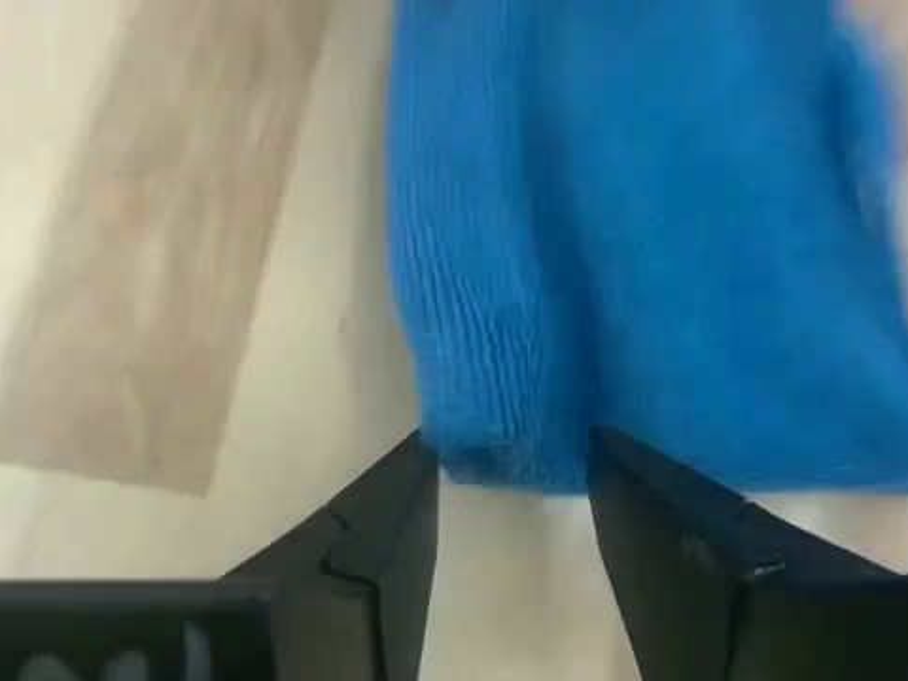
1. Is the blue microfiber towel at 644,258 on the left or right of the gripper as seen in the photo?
right
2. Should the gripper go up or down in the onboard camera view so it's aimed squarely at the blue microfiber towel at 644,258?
up
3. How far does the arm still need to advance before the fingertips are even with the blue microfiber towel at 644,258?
3.3cm
